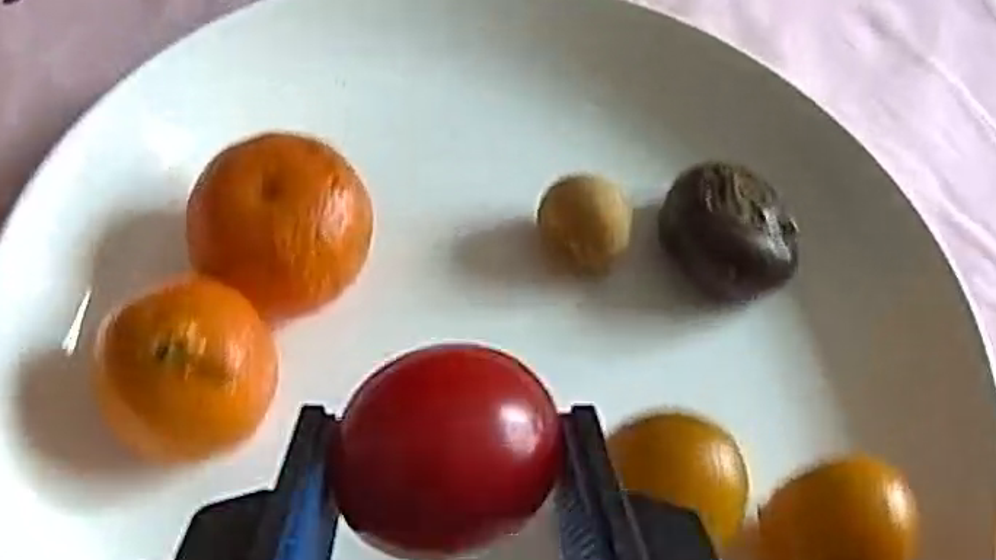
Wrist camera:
**Question:** Suppose the red tomato near 446,450 and the wrinkled passion fruit near 730,233 swapped positions. From the camera's view, which side of the wrinkled passion fruit near 730,233 would the red tomato near 446,450 sit on, left or right?
**Answer:** right

**Question:** Reading the image from its left edge, does the red tomato near 446,450 come later than the wrinkled passion fruit near 730,233?
**Answer:** no

